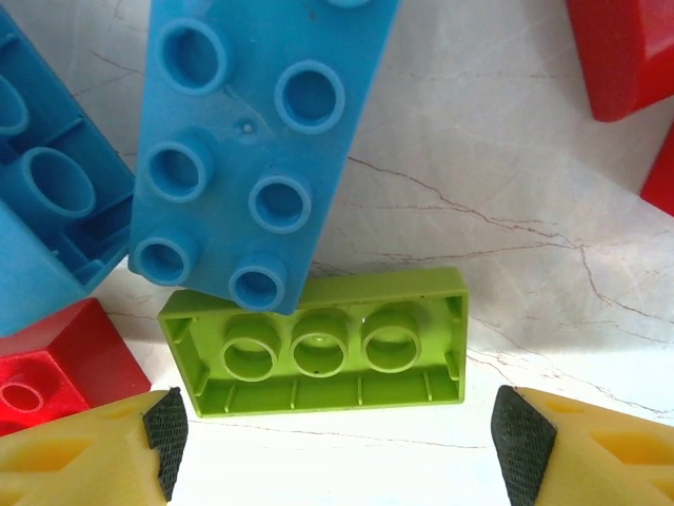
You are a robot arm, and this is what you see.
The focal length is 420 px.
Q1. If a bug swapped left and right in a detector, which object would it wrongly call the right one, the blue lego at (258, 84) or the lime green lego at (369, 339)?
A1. the blue lego

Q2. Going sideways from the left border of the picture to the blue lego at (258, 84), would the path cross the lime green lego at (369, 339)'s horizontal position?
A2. no

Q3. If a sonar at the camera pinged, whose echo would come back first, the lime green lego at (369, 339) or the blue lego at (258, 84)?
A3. the blue lego

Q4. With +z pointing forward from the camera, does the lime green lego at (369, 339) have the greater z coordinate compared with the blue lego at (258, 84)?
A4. yes

